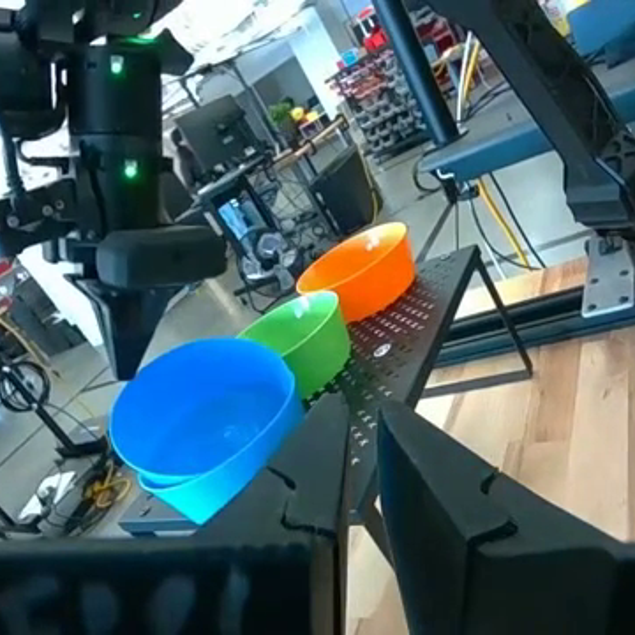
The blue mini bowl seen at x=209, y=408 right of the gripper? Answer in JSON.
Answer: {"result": false}
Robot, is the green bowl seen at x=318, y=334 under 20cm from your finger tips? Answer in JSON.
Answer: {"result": false}
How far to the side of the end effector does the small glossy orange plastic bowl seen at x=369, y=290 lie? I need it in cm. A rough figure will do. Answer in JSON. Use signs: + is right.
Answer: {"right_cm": 4}
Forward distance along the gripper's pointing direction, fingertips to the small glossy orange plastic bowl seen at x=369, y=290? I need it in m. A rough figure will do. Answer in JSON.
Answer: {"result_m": 0.40}
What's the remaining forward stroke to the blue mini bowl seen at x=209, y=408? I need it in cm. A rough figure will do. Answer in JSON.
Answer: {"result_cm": 28}
